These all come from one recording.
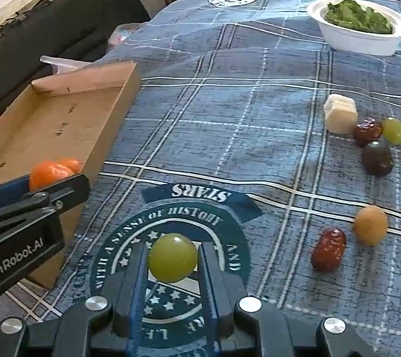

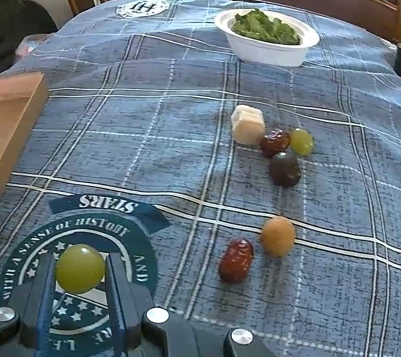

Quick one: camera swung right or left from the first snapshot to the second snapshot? right
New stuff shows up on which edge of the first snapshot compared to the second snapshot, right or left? left
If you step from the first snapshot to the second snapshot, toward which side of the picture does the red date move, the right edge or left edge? left edge
